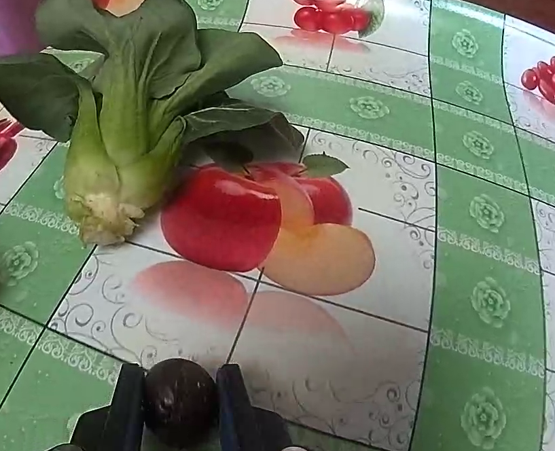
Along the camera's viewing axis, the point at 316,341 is 140 mm out.
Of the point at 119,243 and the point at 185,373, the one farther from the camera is the point at 119,243.
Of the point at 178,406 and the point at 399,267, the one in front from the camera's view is the point at 178,406.
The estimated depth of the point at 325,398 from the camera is 127 mm.
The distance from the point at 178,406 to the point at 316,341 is 59 mm.
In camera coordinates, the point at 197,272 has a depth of 154 mm.
